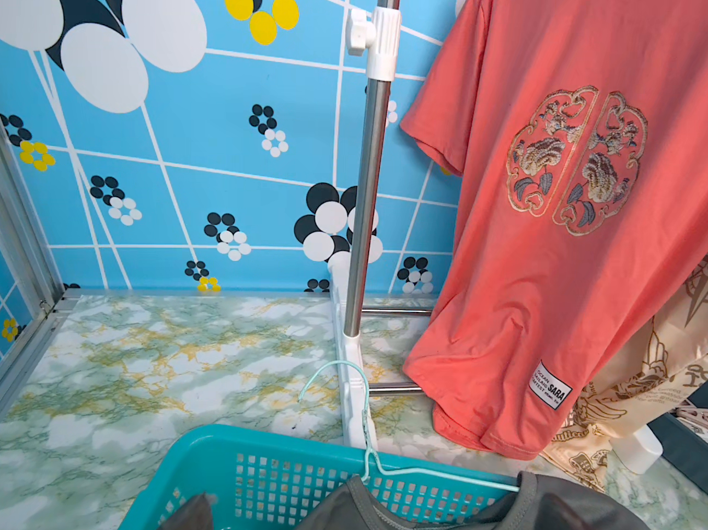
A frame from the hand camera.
Which sideways direction, as seen in the image, moves the gripper away from the coral t-shirt located at (638, 128)?
=> Left
Locate the teal basket located at (266, 477) first; is the coral t-shirt located at (638, 128) on its left or right side in the image?
=> Right
For moving the coral t-shirt located at (638, 128) to the teal basket located at (266, 477), state the direction in the image: up or down.
=> Down
